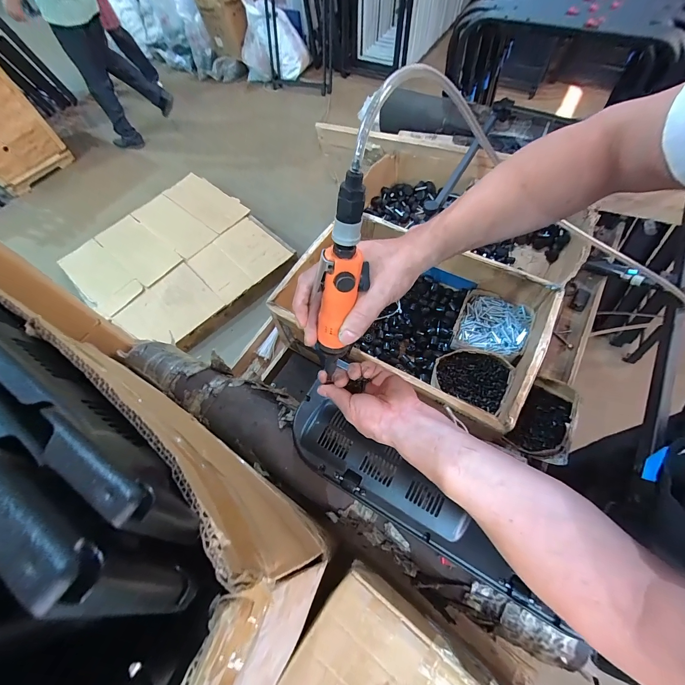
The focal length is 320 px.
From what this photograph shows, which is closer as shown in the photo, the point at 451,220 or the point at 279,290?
the point at 451,220

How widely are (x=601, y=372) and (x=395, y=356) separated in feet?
4.026

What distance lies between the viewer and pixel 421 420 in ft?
1.241

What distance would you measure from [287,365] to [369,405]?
437mm

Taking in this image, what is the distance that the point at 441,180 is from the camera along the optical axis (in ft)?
3.266

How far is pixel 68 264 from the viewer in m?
1.813

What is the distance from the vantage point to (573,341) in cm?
81.6

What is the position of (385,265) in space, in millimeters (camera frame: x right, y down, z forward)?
(44, -79, 331)

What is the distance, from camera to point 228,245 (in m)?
1.827

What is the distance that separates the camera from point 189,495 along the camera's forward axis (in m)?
0.176

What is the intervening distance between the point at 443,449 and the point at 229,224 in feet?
6.409

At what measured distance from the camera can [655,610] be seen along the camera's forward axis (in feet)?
0.785

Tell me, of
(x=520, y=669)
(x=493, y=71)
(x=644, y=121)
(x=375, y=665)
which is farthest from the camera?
(x=493, y=71)

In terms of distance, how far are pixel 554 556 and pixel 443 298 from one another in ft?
2.005

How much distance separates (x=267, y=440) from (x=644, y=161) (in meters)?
0.576

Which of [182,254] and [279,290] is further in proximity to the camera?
[182,254]

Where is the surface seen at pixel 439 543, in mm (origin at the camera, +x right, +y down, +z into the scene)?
(124, 257, 412)

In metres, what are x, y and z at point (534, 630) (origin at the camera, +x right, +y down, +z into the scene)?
(0.242, 0.362, 0.404)

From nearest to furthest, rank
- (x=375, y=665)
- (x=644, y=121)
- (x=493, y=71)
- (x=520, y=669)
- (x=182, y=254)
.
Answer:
(x=644, y=121) < (x=375, y=665) < (x=520, y=669) < (x=493, y=71) < (x=182, y=254)

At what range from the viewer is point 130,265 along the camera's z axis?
183.1 centimetres

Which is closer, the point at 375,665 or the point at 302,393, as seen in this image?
the point at 375,665

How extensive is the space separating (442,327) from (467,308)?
7.2 centimetres

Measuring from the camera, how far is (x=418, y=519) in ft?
1.388
